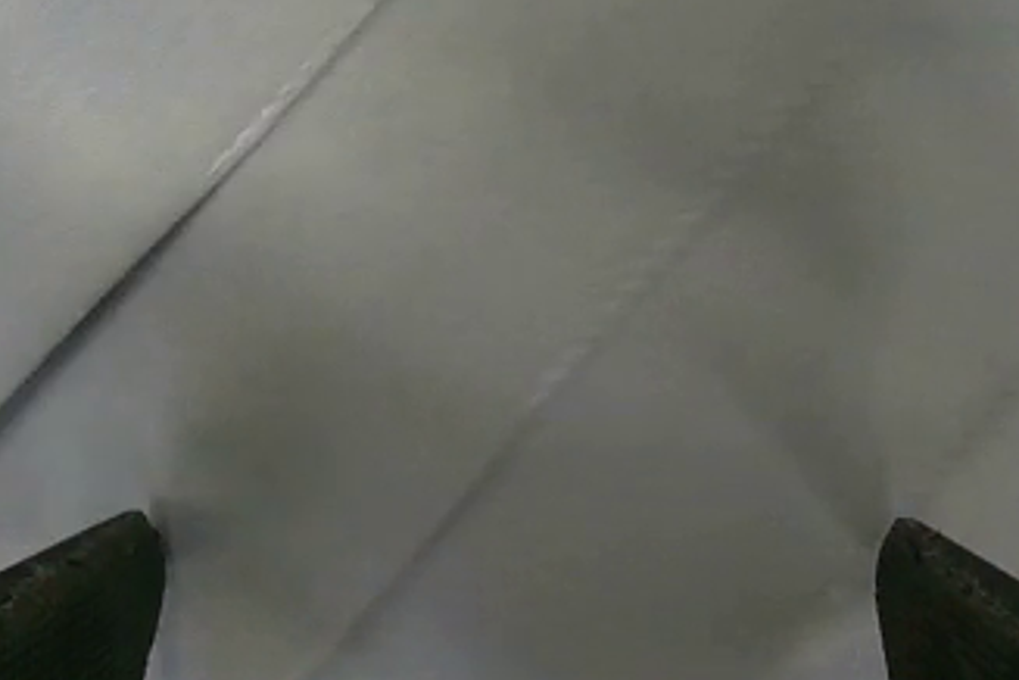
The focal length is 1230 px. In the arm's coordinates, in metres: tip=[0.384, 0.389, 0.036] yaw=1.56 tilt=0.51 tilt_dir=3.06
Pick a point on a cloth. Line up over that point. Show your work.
Cloth: at (525, 138)
Going straight down, the gripper lands at: (516, 515)
Gap right in the picture ≈ 0.002 m
Gap up in the picture ≈ 0.047 m
Picture right, in the arm's axes = (cos(yaw), sin(yaw)) = (cos(1.56), sin(1.56)) = (0.011, 1.000)
Picture up, in the arm's axes = (-sin(yaw), cos(yaw)) = (-1.000, 0.011)
Move = gap right * picture right + gap up * picture up = 0.002 * (0.011, 1.000) + 0.047 * (-1.000, 0.011) = (-0.047, 0.003) m
Target = tip + move = (0.384, 0.389) + (-0.047, 0.003) = (0.337, 0.392) m
Distance to move = sqrt((-0.047)^2 + 0.003^2) = 0.047 m
Lined up already (within 0.02 m)? 0.047 >= 0.02, so no
